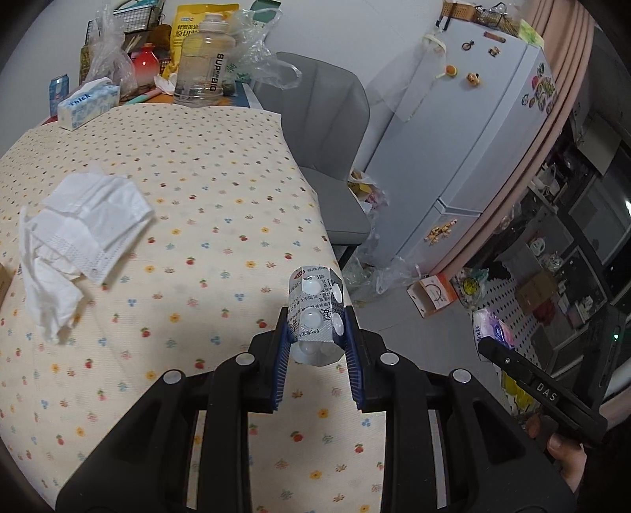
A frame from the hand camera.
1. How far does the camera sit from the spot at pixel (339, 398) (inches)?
6.1 in
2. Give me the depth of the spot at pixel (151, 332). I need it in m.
0.138 m
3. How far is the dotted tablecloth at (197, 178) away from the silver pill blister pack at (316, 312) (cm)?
24.2 cm
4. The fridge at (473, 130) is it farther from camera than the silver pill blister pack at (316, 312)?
yes
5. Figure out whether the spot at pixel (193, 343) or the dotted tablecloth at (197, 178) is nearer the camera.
the spot at pixel (193, 343)
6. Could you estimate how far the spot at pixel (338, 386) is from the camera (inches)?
6.4 in
